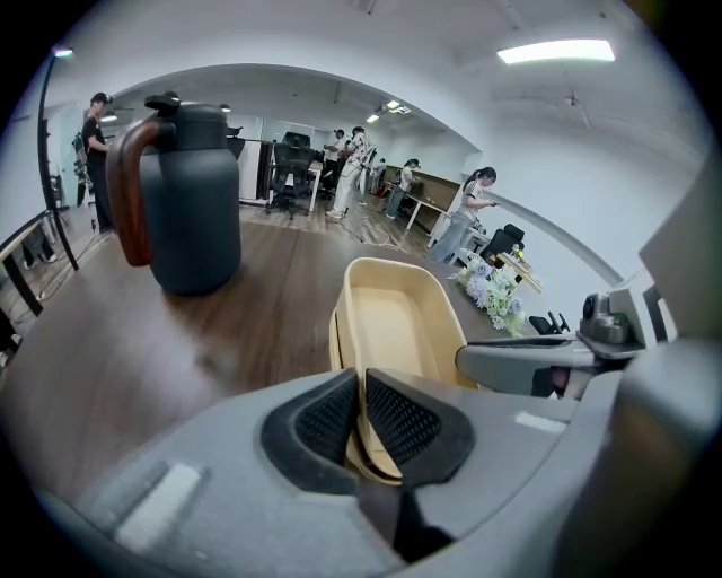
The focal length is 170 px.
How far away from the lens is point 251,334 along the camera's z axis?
16.7 cm

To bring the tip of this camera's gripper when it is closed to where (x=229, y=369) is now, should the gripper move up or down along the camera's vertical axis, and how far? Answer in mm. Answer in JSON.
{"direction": "down", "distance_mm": 27}

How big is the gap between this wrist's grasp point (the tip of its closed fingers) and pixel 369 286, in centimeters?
8.7

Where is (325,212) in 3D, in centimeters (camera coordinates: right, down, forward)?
(-57.8, -129.3, 282.5)

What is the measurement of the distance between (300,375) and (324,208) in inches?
129.77

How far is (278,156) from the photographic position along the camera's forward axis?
164.4 centimetres

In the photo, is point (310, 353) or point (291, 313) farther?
point (291, 313)

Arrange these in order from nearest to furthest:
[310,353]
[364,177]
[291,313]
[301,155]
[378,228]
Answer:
1. [310,353]
2. [291,313]
3. [301,155]
4. [364,177]
5. [378,228]

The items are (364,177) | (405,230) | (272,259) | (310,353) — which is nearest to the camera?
(310,353)

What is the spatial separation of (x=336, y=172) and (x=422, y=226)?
2540 mm

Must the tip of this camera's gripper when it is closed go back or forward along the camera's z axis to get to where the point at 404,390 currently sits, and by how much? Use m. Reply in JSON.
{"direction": "back", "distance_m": 0.038}

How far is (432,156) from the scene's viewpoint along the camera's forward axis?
3.560 meters

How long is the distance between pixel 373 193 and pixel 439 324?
21.336 feet

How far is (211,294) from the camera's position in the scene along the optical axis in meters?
0.184

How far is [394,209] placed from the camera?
3926 millimetres

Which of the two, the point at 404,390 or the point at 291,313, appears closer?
the point at 404,390

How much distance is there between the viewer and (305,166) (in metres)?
1.835

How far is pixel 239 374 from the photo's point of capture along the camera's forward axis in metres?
0.133

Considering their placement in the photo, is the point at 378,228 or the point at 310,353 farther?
the point at 378,228

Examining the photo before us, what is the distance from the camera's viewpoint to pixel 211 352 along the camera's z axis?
0.442 ft

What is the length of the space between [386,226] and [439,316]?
3446 millimetres

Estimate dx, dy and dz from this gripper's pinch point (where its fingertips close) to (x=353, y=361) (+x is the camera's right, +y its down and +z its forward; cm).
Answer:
(-1.1, -0.2, 0.0)

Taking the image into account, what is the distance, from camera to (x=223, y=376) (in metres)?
0.125

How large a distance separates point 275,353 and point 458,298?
0.396 meters

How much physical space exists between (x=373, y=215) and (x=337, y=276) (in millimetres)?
3828

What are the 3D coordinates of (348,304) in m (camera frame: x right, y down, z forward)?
(-0.008, 0.014, 0.128)

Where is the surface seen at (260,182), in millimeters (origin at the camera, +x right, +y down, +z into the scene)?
(-1459, -1546, 2091)
